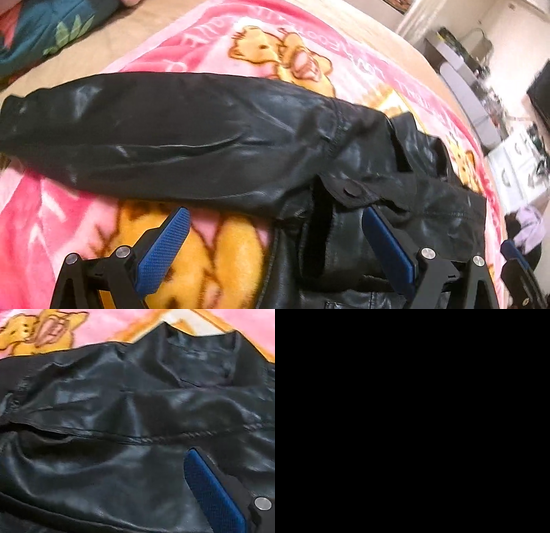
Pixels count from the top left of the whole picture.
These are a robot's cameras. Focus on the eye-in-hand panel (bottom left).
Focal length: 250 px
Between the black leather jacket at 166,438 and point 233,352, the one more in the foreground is the black leather jacket at 166,438.
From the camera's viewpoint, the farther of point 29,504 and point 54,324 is point 54,324.
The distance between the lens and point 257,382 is 28.4 cm.
